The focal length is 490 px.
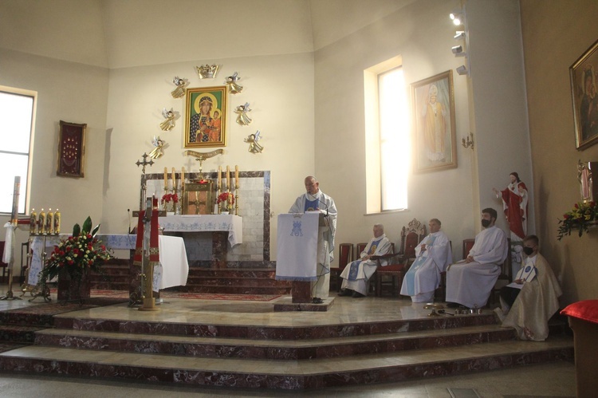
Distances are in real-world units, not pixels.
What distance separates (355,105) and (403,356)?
678 centimetres

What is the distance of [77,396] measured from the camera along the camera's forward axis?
4023 mm

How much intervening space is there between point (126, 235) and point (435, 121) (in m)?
5.62

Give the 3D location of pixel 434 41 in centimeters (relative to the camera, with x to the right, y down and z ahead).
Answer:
(251, -292, 905)

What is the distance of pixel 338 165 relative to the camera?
10883 millimetres

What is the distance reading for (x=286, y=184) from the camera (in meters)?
11.5

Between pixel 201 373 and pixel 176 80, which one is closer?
pixel 201 373

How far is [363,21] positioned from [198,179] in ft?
16.9

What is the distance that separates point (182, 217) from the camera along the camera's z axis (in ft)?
34.6

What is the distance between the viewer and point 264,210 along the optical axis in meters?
11.4

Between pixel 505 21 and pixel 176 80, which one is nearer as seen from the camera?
pixel 505 21

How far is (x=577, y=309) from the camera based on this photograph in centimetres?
360

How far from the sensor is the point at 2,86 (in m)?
11.0

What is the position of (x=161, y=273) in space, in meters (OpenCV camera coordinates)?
(-1.96, 1.06, 6.99)

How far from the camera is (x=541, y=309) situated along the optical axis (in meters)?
5.68

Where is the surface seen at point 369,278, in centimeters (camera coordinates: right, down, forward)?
(126, 142, 875)

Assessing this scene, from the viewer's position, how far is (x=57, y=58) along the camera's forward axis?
1172cm

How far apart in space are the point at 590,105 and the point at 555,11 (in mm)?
1710

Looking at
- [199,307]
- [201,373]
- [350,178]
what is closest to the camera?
[201,373]

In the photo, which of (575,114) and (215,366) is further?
(575,114)

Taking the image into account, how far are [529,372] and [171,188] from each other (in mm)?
9067

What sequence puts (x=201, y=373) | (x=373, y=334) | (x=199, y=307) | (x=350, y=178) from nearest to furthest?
(x=201, y=373)
(x=373, y=334)
(x=199, y=307)
(x=350, y=178)

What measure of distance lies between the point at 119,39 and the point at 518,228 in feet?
34.0
